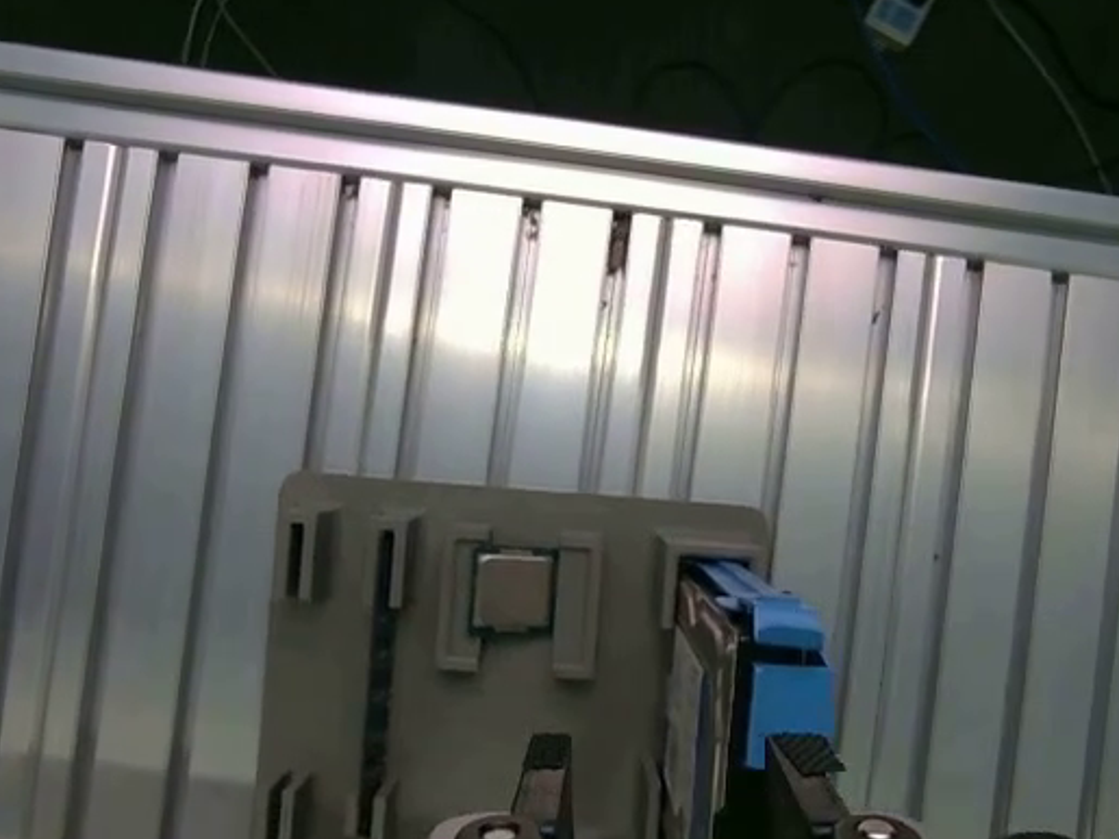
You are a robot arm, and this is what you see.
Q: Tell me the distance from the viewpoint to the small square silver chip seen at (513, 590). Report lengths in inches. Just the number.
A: 14.0
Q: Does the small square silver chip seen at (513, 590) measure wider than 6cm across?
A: no
